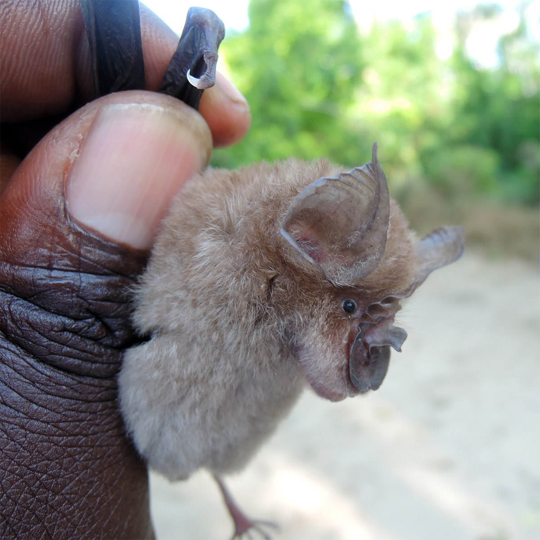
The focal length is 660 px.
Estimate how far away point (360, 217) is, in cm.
7.7
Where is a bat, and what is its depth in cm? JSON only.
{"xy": [254, 280], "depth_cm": 8.2}
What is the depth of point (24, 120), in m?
0.103
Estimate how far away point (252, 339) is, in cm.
8.3
